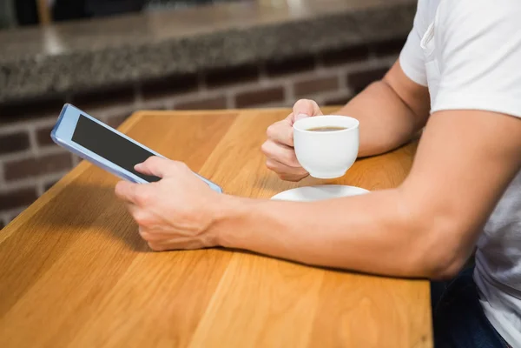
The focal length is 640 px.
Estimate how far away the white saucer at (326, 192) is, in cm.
87.1
